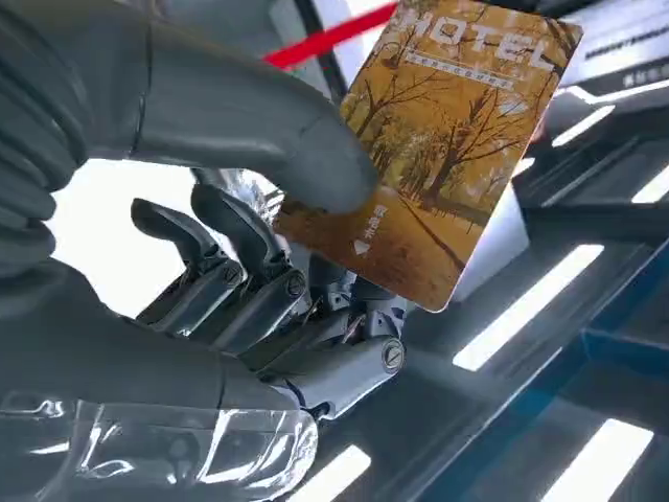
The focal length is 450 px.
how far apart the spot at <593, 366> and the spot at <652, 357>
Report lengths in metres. 0.32 m.
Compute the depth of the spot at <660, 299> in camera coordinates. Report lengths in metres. 2.47 m.
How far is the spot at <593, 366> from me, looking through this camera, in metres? 2.36 m.
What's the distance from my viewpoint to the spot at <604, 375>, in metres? 2.27 m.
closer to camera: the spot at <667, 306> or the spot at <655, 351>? The spot at <655, 351>.
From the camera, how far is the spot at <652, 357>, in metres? 2.11 m.
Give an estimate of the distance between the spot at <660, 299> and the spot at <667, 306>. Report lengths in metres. 0.07 m.
